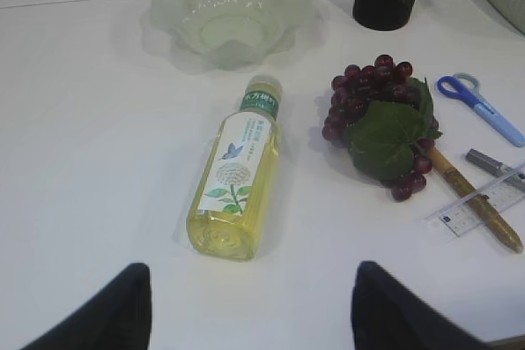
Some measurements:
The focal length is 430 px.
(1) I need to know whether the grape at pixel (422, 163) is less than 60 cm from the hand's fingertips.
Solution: yes
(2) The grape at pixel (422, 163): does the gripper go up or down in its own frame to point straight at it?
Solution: down
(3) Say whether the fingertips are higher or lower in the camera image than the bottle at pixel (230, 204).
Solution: lower
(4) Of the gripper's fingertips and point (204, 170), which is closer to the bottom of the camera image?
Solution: the gripper's fingertips
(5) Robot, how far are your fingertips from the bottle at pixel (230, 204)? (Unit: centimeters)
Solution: 23.1 cm
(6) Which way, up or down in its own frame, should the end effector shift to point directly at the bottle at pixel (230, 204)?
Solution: down
